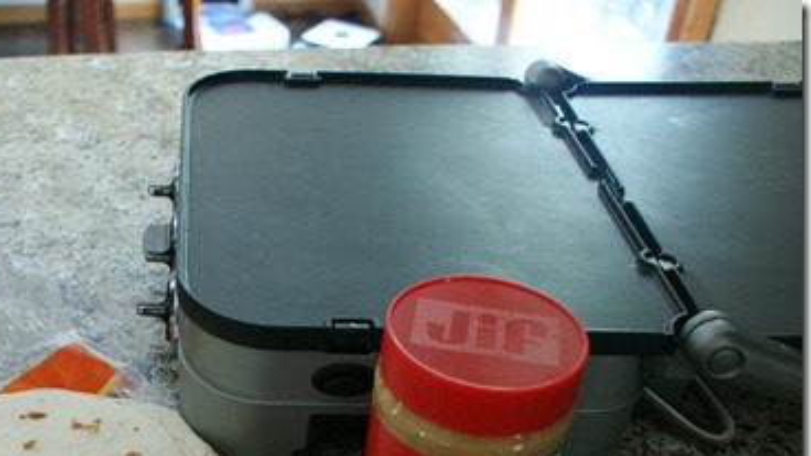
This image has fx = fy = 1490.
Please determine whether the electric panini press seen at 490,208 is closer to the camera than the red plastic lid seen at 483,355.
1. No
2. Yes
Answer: 1
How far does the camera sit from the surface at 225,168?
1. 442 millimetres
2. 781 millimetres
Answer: 2
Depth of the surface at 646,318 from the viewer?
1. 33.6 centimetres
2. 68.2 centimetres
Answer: 2
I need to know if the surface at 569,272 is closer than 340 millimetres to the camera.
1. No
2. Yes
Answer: 1
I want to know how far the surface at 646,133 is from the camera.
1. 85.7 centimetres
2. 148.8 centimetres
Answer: 1
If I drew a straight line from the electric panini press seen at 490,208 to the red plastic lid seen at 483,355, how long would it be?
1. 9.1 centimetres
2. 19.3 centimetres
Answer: 2
